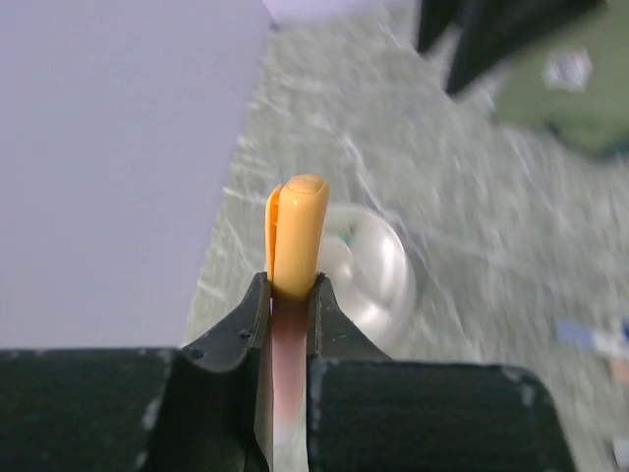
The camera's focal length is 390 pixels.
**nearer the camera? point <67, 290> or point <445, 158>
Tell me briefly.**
The closer one is point <67, 290>.

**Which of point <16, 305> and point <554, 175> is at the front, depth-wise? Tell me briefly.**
Point <16, 305> is nearer the lens.

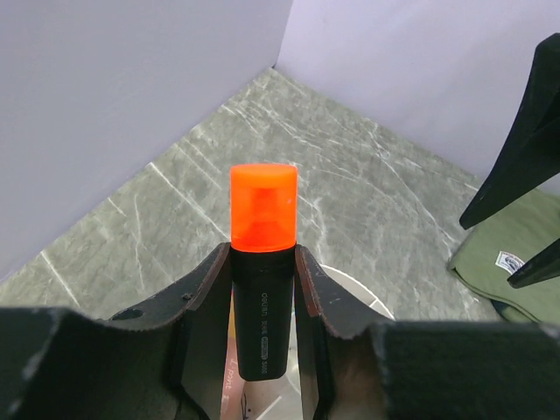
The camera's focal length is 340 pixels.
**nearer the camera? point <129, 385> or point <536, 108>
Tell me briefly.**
The closer one is point <129, 385>.

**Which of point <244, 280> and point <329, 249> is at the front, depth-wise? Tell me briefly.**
Point <244, 280> is nearer the lens.

